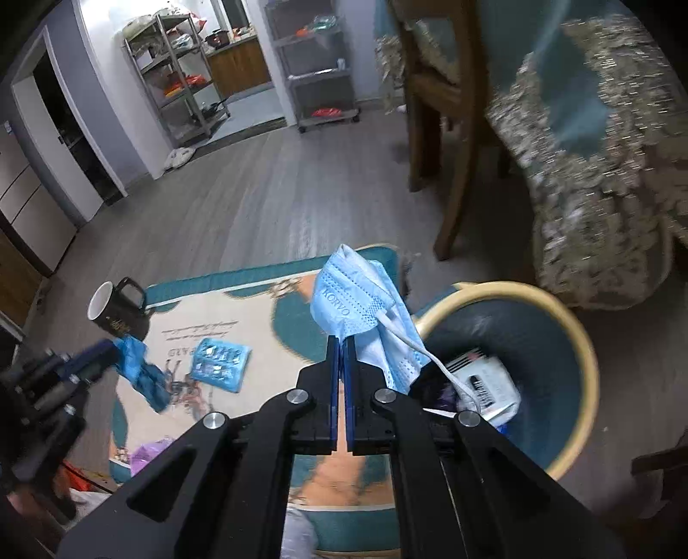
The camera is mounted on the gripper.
further back: the wooden chair seen at <434, 129> or the surface at <514, 300> = The wooden chair seen at <434, 129>.
camera-to-purple wrapper seen at <148, 451> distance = 239 mm.
the black mug seen at <114, 312> or the light blue face mask seen at <357, 301> in front = The light blue face mask.
sensor-to-surface at <499, 412> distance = 322 mm.
camera range to the blue blister pack seen at <221, 363> = 338 mm.
